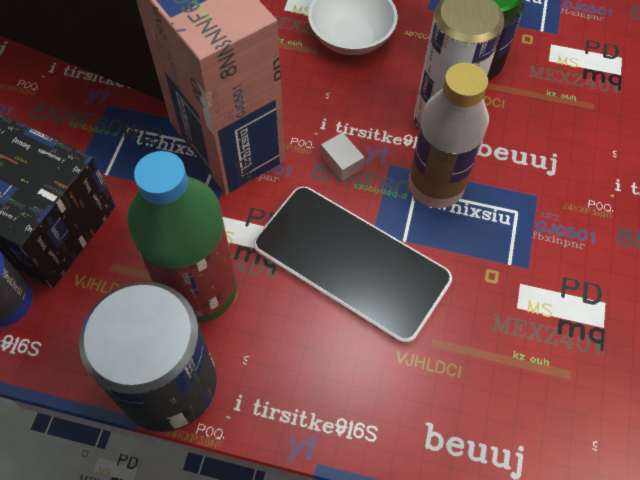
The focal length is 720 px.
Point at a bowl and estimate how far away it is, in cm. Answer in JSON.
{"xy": [352, 24], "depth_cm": 71.4}
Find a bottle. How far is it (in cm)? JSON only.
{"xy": [450, 137], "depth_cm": 53.4}
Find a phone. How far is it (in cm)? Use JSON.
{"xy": [354, 264], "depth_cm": 58.5}
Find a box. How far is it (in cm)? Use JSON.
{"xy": [220, 82], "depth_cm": 50.3}
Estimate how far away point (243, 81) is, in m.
0.518
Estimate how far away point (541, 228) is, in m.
0.612
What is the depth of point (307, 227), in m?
0.601
